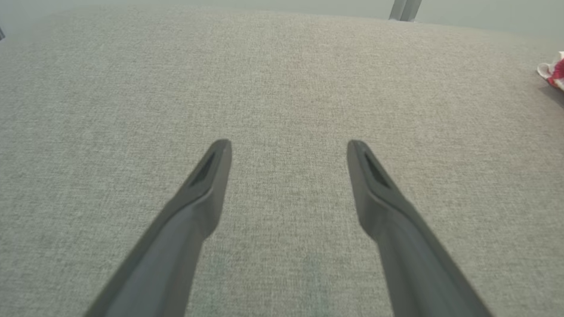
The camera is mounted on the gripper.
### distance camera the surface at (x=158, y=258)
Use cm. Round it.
It's 7 centimeters away.

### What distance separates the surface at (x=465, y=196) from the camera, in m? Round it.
Close to 0.17 meters.

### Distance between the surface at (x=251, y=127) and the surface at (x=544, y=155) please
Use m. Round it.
About 0.20 meters, straight-line.

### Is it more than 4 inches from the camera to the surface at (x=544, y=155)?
yep

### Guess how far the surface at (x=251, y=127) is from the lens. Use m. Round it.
It's roughly 0.20 meters from the lens.

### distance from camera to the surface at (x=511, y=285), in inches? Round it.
6 inches.

